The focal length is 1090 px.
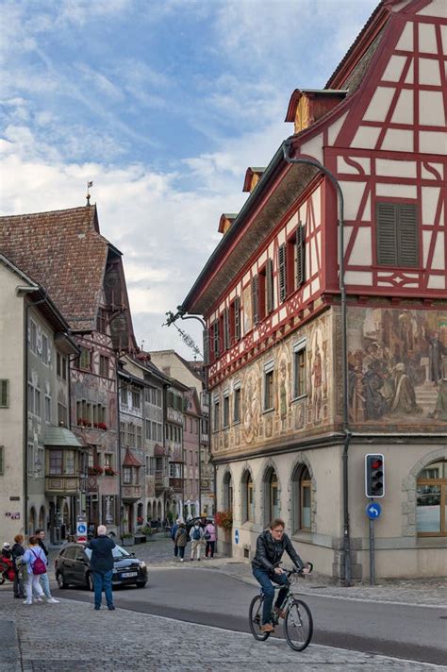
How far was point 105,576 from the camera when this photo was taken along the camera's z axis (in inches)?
803

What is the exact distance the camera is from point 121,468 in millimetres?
72188

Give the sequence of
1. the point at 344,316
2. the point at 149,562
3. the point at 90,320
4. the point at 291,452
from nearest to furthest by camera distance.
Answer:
the point at 344,316 → the point at 291,452 → the point at 149,562 → the point at 90,320

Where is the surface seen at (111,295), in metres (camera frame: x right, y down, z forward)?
(-6.87, -2.46, 66.75)

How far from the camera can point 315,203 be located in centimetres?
2662

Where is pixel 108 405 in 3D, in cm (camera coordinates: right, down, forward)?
(-721, 436, 6831)

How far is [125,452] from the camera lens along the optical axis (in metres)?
74.4

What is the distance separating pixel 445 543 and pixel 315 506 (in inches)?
135

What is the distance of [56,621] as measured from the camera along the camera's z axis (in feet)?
59.6

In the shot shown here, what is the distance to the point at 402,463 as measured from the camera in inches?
979

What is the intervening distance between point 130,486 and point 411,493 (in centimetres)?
5101

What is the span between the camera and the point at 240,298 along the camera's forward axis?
123ft

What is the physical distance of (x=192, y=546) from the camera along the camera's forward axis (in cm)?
4047

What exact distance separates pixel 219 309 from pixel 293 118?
47.1 ft

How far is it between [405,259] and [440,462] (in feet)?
15.8

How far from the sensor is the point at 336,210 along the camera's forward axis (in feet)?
83.6

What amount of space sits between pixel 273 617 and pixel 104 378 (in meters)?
53.9

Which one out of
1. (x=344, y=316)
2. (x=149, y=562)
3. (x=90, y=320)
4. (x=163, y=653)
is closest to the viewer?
(x=163, y=653)

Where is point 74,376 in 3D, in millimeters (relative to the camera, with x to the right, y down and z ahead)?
(-8527, 2286, 61969)

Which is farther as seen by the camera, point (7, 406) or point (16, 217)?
point (16, 217)

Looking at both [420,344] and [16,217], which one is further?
[16,217]

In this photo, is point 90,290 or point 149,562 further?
point 90,290

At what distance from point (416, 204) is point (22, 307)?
24.8m
